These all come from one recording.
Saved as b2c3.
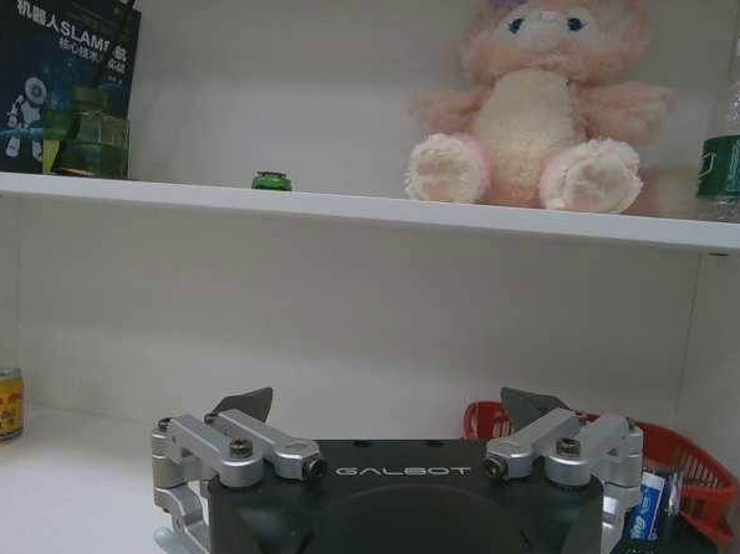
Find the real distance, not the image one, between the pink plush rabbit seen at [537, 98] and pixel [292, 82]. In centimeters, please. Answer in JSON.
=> {"answer_cm": 32.9}
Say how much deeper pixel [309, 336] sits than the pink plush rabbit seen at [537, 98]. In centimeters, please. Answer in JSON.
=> {"answer_cm": 19.0}
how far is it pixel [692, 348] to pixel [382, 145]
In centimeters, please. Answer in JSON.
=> {"answer_cm": 44.6}
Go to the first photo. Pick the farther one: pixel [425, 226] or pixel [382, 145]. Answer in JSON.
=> {"answer": "pixel [382, 145]"}
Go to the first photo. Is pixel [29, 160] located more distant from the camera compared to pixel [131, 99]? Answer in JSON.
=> {"answer": false}
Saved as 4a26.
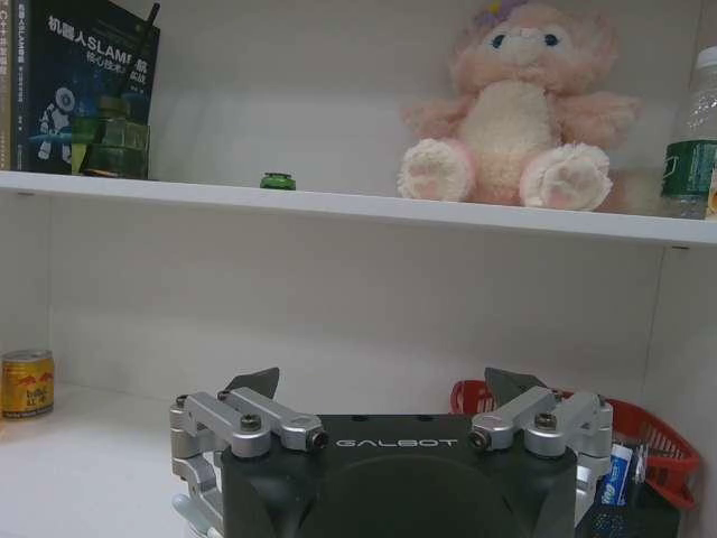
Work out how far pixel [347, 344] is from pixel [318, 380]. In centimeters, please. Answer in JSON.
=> {"answer_cm": 7.4}
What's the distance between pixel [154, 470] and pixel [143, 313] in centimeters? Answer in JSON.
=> {"answer_cm": 28.5}
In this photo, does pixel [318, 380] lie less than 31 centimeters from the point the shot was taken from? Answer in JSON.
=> {"answer": false}
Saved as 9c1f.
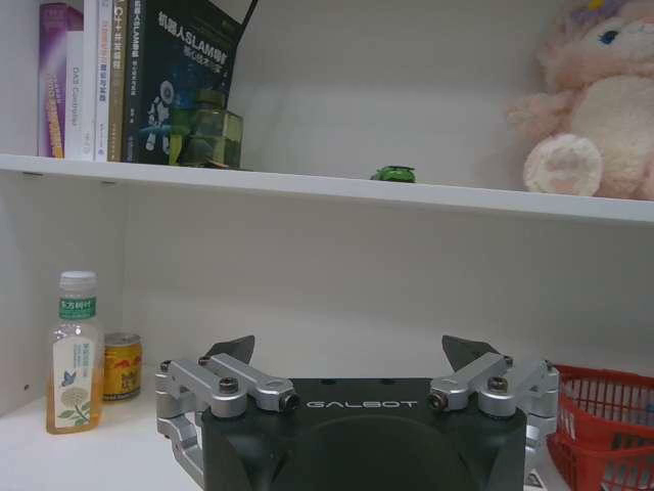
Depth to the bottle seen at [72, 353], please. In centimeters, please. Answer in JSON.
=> {"answer_cm": 49.3}
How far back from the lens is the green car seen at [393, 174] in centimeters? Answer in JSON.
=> {"answer_cm": 44.3}
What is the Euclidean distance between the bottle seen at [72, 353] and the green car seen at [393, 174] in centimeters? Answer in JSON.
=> {"answer_cm": 44.5}
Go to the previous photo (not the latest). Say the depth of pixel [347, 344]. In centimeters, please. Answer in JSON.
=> {"answer_cm": 66.6}
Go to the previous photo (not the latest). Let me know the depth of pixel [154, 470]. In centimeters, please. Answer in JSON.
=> {"answer_cm": 53.4}
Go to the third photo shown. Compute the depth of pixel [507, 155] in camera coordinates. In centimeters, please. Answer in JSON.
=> {"answer_cm": 58.8}
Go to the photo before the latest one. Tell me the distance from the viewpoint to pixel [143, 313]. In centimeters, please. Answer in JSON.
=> {"answer_cm": 73.2}
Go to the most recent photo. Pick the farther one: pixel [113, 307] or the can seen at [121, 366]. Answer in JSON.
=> {"answer": "pixel [113, 307]"}
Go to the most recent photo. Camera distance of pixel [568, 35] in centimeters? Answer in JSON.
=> {"answer_cm": 50.5}
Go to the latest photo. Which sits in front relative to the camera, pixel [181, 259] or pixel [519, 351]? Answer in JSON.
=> {"answer": "pixel [519, 351]"}
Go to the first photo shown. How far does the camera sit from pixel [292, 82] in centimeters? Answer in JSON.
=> {"answer_cm": 65.4}
